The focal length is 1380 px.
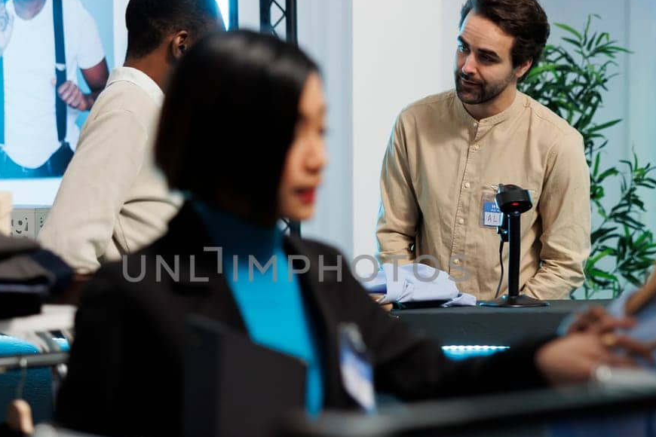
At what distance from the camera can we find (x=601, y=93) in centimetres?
770

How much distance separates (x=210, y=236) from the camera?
1.71m

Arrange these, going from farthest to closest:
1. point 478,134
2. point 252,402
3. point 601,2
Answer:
point 601,2 > point 478,134 > point 252,402

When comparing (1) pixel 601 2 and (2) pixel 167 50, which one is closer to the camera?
(2) pixel 167 50

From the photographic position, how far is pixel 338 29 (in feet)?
20.0

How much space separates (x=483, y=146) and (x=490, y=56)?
0.86ft

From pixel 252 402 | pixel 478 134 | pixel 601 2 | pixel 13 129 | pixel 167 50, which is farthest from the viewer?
pixel 601 2

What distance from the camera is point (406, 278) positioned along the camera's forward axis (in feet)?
10.2

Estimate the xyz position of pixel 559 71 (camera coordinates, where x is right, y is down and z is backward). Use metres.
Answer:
(1.13, -0.72, -6.81)

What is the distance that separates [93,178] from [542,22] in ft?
5.04

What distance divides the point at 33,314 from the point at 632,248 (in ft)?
17.1

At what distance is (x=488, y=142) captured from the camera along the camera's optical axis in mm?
3944

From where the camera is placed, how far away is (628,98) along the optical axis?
304 inches

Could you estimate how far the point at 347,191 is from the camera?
243 inches

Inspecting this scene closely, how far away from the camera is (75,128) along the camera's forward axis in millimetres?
6326

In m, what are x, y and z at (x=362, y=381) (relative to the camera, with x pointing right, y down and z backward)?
(0.04, 0.20, -1.67)

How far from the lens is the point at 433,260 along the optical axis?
3866mm

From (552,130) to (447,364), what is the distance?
217 centimetres

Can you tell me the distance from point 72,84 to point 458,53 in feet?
9.28

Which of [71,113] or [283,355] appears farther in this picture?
[71,113]

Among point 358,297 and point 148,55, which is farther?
point 148,55

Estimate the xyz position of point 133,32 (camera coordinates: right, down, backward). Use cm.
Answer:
(-46, -44, -326)

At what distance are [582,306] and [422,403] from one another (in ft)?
4.51
